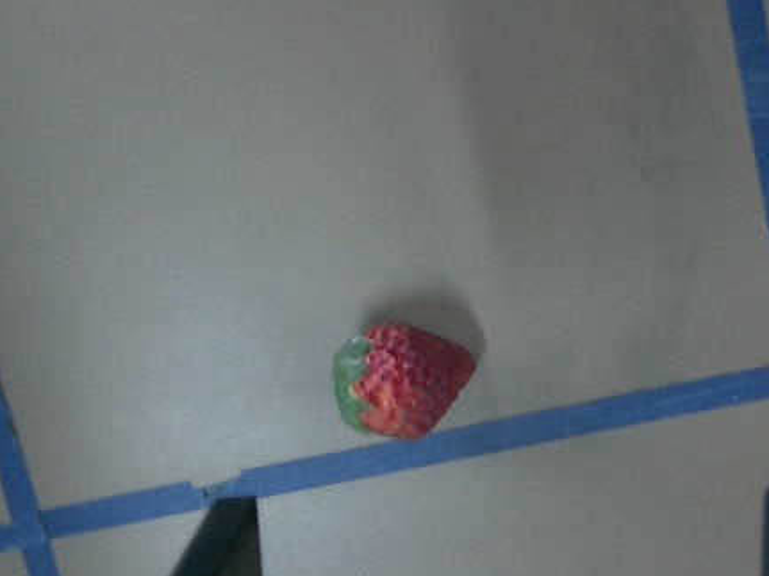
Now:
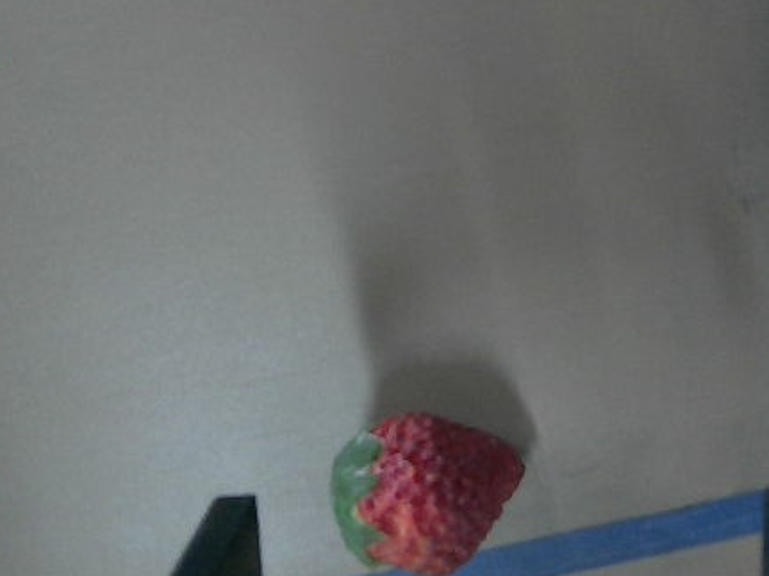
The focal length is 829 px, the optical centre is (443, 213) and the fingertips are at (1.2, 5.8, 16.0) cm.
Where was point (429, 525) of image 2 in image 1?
[404, 399]
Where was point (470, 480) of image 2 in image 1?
[435, 370]
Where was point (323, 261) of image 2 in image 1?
[329, 207]
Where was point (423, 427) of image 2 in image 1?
[402, 331]
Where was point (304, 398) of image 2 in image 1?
[312, 311]
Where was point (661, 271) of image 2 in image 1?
[579, 222]
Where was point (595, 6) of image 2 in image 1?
[535, 23]
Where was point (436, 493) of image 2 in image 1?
[410, 376]
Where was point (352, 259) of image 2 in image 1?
[350, 207]
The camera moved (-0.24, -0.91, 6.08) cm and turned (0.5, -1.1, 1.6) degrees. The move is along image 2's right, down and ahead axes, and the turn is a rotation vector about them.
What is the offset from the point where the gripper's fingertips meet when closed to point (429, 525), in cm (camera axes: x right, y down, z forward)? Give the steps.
In image 1: (404, 399)
Lens distortion: small
With the camera's turn undone = (404, 399) rotated by (-0.5, 1.1, -1.6) degrees = (425, 407)
Shift in y = 407 - 525 = -118 px
Pixels from centre = 407 - 213 = 194 px
Depth = (focal length · move down - pixels from centre · move ahead) / shift = (829 · (-0.91) - 194 · 6.08) / (-118) = (-754.39 - 1179.52) / (-118) = -1933.91 / (-118) = 16.4 cm
Right of the camera = (x - centre x) · depth / focal length = (429 - 443) · 16.4 / 829 = -0.3 cm
Down from the camera = (y - centre y) · depth / focal length = (525 - 213) · 16.4 / 829 = 6.2 cm
From the fingertips = (right, down, depth) - fingertips = (-0.3, 6.2, 16.4) - (1.2, 5.8, 16.0) = (-1.5, 0.4, 0.4) cm
If I closed now, would that point be between the fingertips? yes
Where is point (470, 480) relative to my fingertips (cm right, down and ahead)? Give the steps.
In image 1: (435, 370)
Lens distortion: small
With the camera's turn undone = (435, 370) rotated by (-0.5, 1.1, -1.6) degrees = (455, 377)
Shift in y = 377 - 480 = -103 px
Pixels from centre = 377 - 213 = 164 px
Depth = (focal length · move down - pixels from centre · move ahead) / shift = (829 · (-0.91) - 164 · 6.08) / (-103) = (-754.39 - 997.12) / (-103) = -1751.51 / (-103) = 17.0 cm
Right of the camera = (x - centre x) · depth / focal length = (470 - 443) · 17.0 / 829 = 0.6 cm
Down from the camera = (y - centre y) · depth / focal length = (480 - 213) · 17.0 / 829 = 5.5 cm
From the fingertips = (right, down, depth) - fingertips = (0.6, 5.5, 17.0) - (1.2, 5.8, 16.0) = (-0.6, -0.3, 1.0) cm
If I closed now, would that point be between the fingertips? maybe
